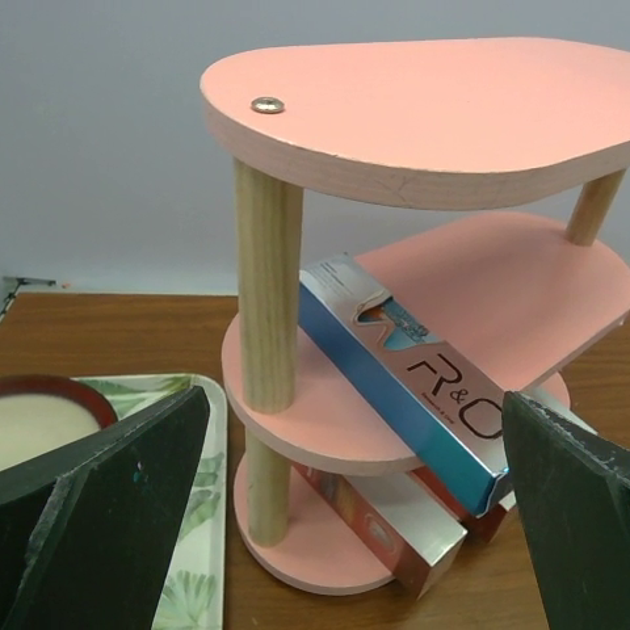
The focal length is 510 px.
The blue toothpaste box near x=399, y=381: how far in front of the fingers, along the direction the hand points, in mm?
About 78 mm along the axis.
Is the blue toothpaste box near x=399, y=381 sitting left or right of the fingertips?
Right, judging by the image.
